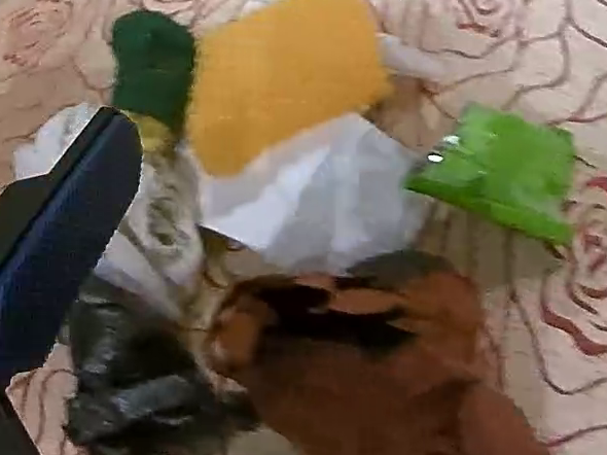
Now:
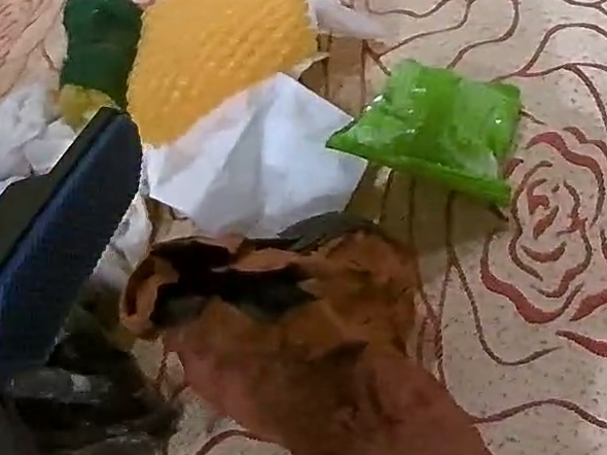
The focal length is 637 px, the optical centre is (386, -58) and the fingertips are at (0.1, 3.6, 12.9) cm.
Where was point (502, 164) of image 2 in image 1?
[560, 205]
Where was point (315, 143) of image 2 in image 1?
[384, 181]
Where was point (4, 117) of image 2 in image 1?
[49, 139]
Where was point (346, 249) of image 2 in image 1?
[425, 287]
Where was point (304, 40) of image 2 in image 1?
[374, 80]
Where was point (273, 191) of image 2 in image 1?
[341, 228]
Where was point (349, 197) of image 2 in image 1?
[415, 234]
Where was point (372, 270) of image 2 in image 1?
[452, 307]
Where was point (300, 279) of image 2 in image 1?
[395, 317]
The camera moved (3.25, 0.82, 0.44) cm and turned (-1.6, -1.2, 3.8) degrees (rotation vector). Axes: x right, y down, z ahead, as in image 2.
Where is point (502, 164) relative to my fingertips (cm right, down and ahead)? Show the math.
Same point in image 1: (560, 205)
Lens distortion: too large to triangulate
Estimated depth ≈ 20.1 cm
Right of the camera ≈ 3.9 cm
Down from the camera ≈ 7.4 cm
Offset = (right, down, depth) - fingertips = (3.9, 7.4, 20.1) - (0.1, 3.6, 12.9) = (3.8, 3.8, 7.2) cm
Between the fingers? no
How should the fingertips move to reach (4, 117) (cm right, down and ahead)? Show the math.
Same point in image 1: (49, 139)
Lens distortion: too large to triangulate
Estimated depth ≈ 21.6 cm
Right of the camera ≈ -15.4 cm
Down from the camera ≈ 7.1 cm
Offset = (right, down, depth) - fingertips = (-15.4, 7.1, 21.6) - (0.1, 3.6, 12.9) = (-15.5, 3.5, 8.7) cm
Between the fingers? no
